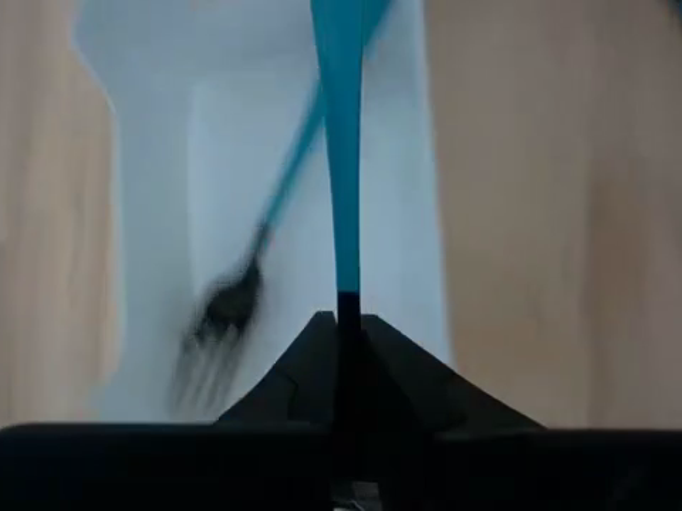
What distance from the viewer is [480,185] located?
0.214 metres

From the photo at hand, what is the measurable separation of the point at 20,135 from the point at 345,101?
0.921 feet

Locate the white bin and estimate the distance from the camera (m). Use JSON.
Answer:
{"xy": [152, 212], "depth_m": 0.225}

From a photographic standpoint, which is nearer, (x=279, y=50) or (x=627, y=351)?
(x=627, y=351)

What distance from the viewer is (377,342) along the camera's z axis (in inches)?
3.46

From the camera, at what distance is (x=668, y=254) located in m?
0.197

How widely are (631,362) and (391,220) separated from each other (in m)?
0.117

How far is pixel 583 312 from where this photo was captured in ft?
0.665

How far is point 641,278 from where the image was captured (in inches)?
7.82

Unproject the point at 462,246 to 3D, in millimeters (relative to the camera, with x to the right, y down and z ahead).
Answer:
(55, -4, 215)

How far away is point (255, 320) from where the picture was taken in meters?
0.232

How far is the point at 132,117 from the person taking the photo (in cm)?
25.5

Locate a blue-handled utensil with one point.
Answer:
(338, 156)

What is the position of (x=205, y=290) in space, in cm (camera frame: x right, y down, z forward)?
(-7.2, 1.8, 23.8)

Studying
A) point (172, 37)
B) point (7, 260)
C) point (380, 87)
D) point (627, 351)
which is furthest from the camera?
point (7, 260)

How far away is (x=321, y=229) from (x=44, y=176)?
0.596ft

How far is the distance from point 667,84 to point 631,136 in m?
0.025

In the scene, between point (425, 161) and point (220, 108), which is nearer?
point (425, 161)

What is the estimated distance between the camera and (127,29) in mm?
261
